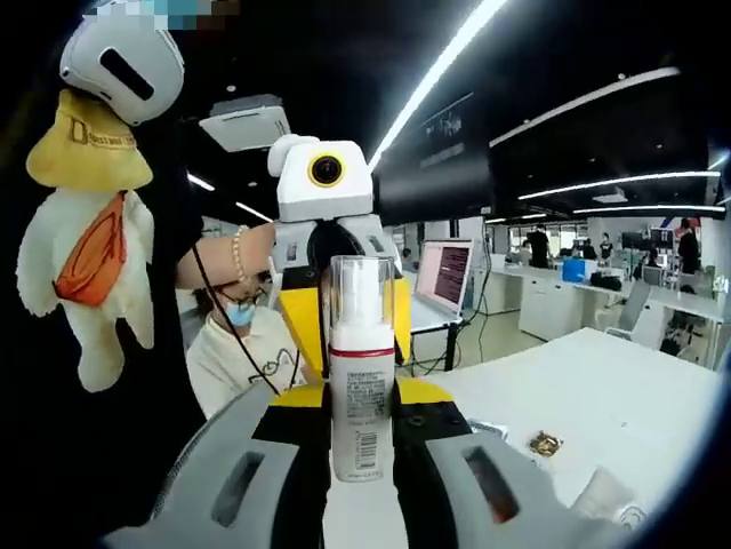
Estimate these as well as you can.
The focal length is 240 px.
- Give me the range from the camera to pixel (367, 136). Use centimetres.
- about 296.3 centimetres
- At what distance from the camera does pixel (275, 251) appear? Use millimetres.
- about 161 millimetres
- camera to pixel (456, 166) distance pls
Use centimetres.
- about 58.3 centimetres
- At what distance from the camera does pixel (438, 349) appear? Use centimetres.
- about 221.1 centimetres
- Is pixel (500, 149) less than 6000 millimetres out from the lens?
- yes
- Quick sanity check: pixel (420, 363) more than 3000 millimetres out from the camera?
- no
